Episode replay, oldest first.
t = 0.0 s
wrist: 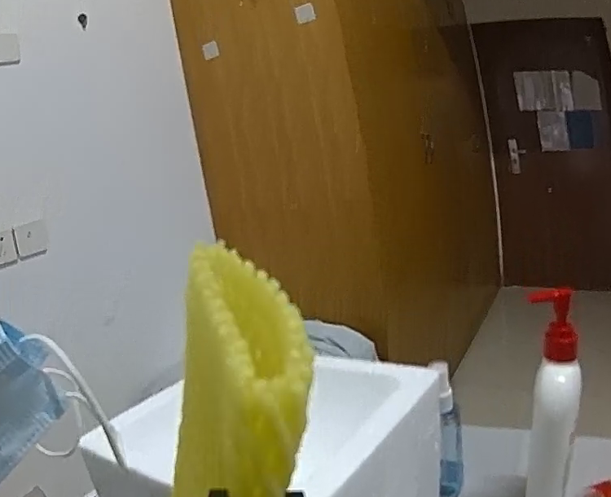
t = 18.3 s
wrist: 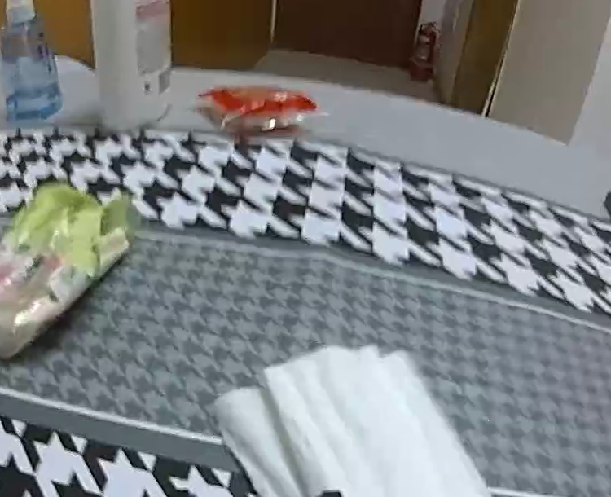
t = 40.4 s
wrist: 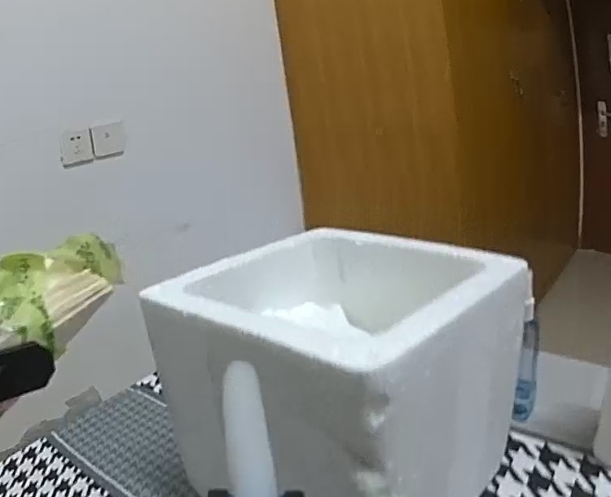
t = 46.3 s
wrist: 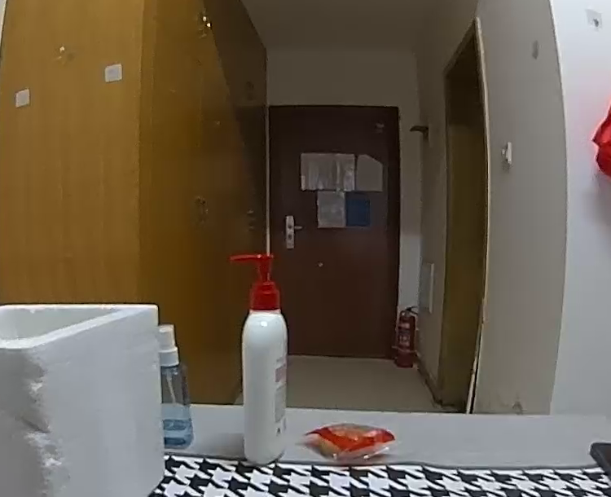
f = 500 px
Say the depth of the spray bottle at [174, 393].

1.6ft

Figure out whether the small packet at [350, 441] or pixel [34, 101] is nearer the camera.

the small packet at [350, 441]

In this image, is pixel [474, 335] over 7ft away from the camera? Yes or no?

yes

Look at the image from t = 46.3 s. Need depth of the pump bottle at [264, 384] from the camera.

1.5ft

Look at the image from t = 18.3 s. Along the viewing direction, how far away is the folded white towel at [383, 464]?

0.5ft

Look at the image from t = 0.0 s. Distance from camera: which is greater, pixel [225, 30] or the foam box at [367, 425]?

pixel [225, 30]

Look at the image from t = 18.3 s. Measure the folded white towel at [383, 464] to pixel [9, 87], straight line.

1.3ft

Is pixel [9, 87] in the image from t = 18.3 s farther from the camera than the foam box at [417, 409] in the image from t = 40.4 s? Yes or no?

yes

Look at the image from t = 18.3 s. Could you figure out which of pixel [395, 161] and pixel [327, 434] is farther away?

pixel [395, 161]

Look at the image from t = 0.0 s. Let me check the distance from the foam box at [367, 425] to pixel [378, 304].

4.2ft

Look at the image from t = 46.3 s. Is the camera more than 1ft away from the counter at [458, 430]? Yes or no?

yes

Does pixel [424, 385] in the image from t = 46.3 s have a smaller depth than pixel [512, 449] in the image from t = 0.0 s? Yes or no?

no

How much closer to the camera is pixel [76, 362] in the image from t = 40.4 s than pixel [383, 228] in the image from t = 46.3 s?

9.3ft

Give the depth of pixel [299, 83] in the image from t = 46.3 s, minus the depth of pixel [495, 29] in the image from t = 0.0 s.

2.1ft

